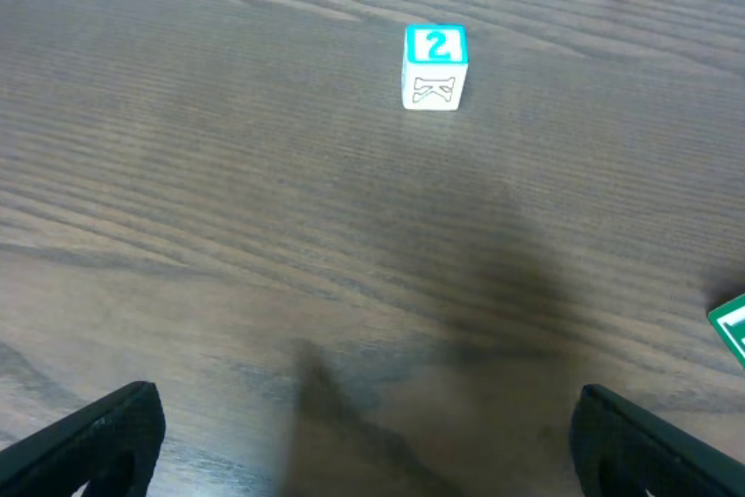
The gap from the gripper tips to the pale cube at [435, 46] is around 184 millimeters.
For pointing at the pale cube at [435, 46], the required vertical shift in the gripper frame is up.
